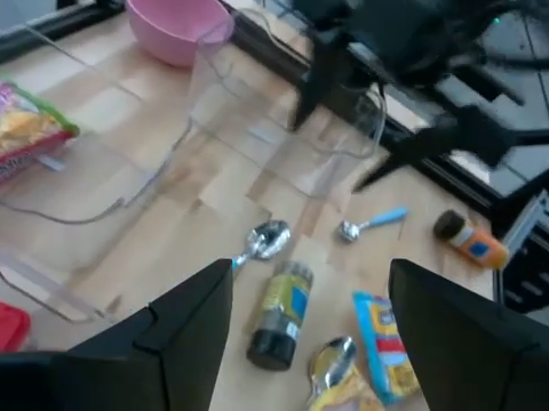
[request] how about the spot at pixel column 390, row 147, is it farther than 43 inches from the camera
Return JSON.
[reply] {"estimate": false}
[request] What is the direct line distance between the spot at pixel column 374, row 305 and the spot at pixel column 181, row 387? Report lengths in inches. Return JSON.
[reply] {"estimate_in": 15.0}
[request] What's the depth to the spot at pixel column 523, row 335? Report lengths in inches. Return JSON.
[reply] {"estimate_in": 2.4}
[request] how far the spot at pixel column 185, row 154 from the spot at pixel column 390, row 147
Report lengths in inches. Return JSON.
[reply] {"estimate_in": 15.1}
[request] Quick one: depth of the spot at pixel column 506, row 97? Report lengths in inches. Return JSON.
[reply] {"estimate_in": 38.9}
